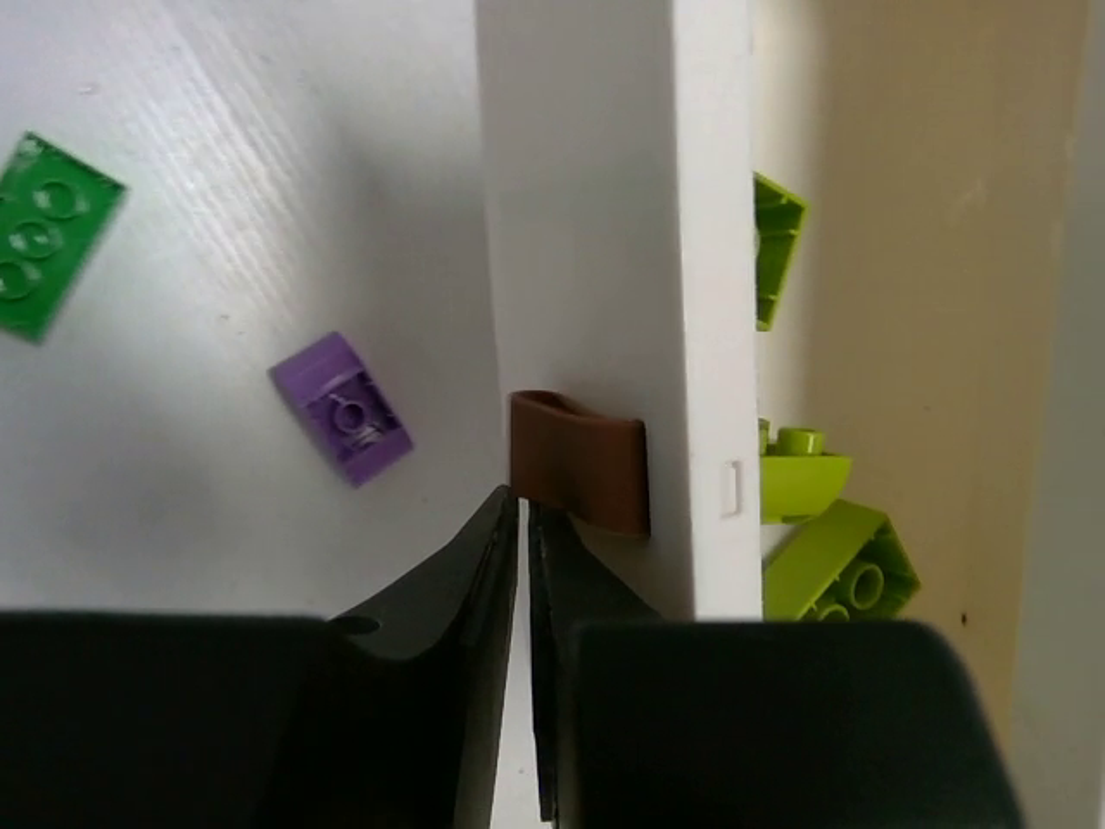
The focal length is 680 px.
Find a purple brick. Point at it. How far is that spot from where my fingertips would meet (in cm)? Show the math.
Where the fingertips would meet: pixel (524, 500), depth ≈ 14.9 cm
Purple brick: pixel (323, 380), depth ≈ 27.1 cm
Forward = object depth - fingertip depth = 27.1 - 14.9 = 12.2 cm
Right of the fingertips ≈ -8.6 cm
Down from the fingertips ≈ -3.4 cm
Total distance = sqrt(forward^2 + right^2 + down^2) = sqrt(12.2^2 + (-8.6)^2 + (-3.4)^2) = 15.3 cm
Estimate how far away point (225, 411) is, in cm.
27.4
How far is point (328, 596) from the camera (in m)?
0.306
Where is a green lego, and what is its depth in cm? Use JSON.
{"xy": [59, 202], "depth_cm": 23.3}
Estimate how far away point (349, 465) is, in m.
0.282
